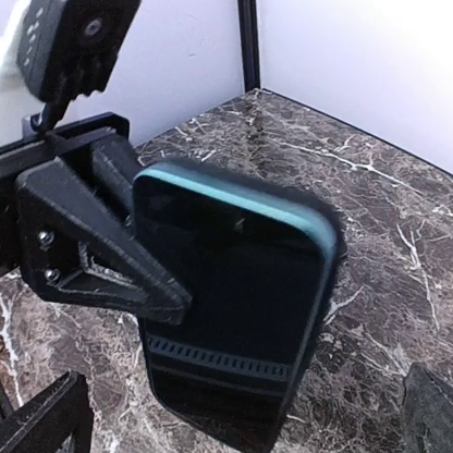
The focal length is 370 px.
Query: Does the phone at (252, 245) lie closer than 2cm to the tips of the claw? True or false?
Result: False
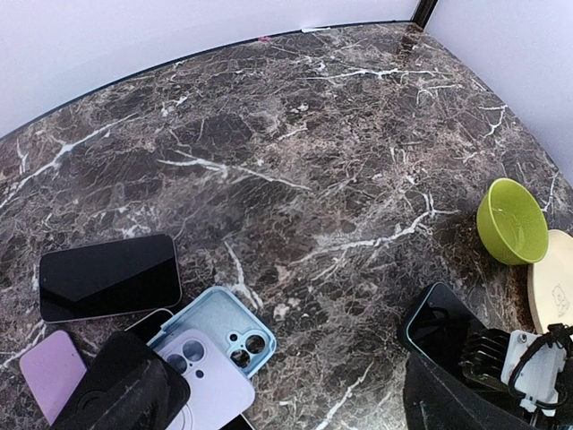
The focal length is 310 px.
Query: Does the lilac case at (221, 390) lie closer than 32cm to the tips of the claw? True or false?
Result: True
